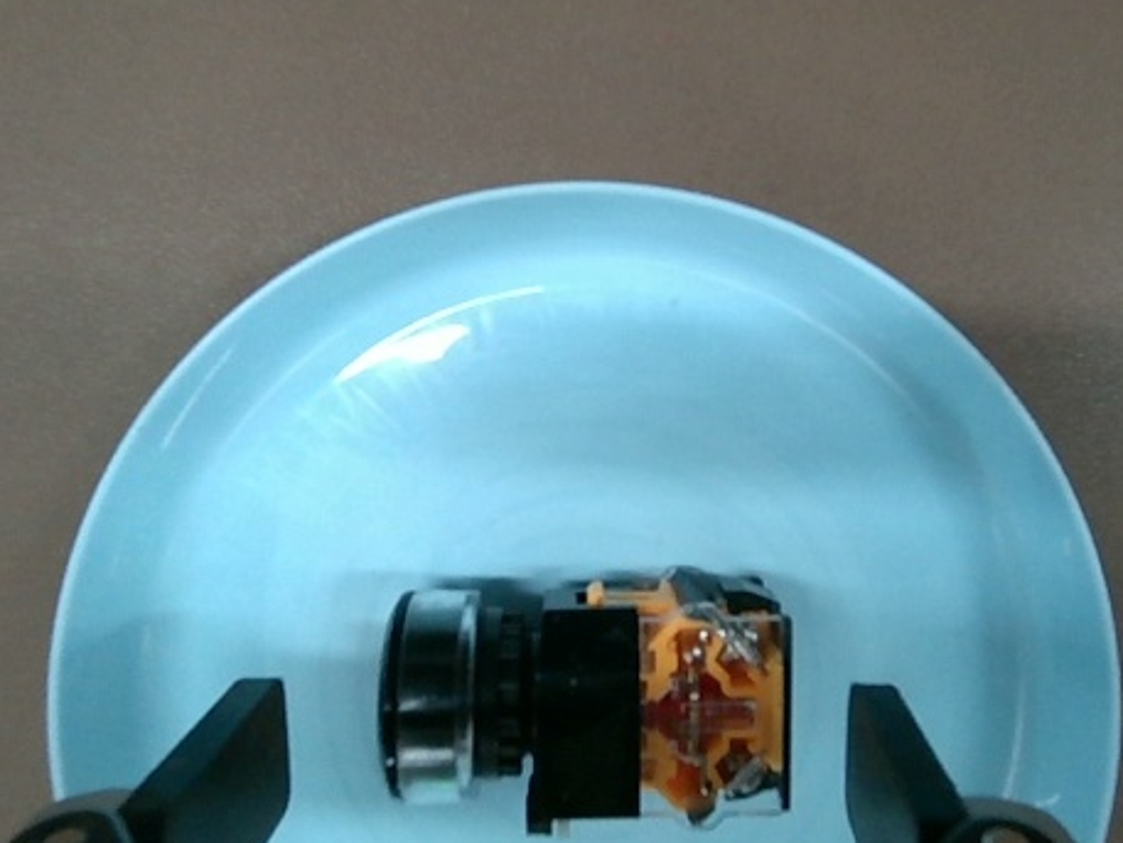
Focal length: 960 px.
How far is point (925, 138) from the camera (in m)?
0.181
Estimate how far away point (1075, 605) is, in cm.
16.9
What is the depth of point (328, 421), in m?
0.174
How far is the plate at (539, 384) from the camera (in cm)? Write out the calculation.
Actual span ≈ 18.0 cm
Opposite edges: (70, 570), (1099, 570)
Apparent span = 1099 − 70 = 1029 px
Distance = focal length × actual span ÷ apparent span = 960 × 18.0 ÷ 1029 = 16.8 cm
